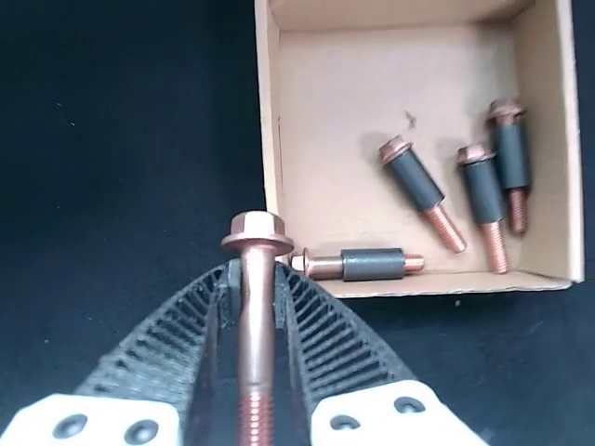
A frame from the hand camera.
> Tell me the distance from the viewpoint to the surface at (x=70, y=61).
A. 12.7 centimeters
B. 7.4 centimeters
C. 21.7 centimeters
C
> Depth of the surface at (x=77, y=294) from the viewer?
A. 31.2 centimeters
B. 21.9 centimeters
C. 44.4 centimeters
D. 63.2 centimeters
B
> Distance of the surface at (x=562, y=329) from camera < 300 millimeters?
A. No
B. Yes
B
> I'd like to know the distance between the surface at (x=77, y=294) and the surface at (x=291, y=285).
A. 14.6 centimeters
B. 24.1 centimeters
A
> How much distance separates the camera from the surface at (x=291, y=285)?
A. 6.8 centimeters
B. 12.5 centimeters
B
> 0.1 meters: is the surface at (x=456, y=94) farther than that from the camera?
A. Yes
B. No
A
